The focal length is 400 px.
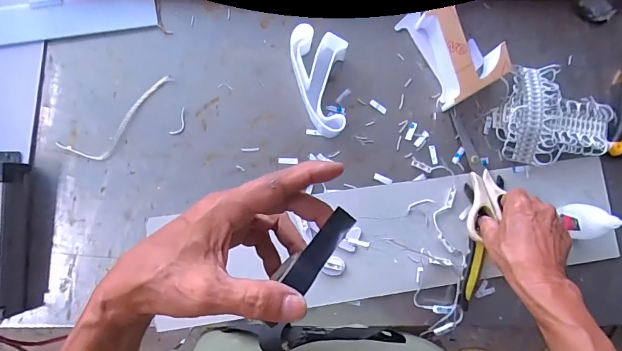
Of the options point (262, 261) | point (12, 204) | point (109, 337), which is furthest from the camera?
point (12, 204)

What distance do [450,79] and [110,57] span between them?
45.0 centimetres

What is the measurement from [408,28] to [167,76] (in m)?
0.33

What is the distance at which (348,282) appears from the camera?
1.654 ft

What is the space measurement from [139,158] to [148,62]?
125 mm

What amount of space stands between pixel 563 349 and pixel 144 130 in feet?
1.69

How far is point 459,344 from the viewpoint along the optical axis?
1.28 metres

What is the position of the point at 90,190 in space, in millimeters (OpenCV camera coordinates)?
(-279, 18, 501)

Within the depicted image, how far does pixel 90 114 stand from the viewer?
51.0 cm

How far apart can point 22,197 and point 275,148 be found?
310 mm

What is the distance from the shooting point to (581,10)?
1.837ft

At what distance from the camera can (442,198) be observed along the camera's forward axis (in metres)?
0.52

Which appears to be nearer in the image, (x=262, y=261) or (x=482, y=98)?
(x=262, y=261)

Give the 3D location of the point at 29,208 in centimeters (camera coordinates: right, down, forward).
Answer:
(-34.9, 4.1, 49.2)

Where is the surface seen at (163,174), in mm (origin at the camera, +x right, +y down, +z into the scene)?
(-190, -1, 511)

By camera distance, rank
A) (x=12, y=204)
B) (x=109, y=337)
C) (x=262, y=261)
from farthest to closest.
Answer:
(x=12, y=204) > (x=262, y=261) > (x=109, y=337)

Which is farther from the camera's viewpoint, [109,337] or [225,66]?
[225,66]

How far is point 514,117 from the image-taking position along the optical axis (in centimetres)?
51.8

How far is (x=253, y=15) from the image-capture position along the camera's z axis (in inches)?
21.21

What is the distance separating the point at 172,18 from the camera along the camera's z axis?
0.53m

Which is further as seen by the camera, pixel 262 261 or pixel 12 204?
pixel 12 204

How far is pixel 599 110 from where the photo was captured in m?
0.53

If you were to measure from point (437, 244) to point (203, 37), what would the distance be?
0.41 meters
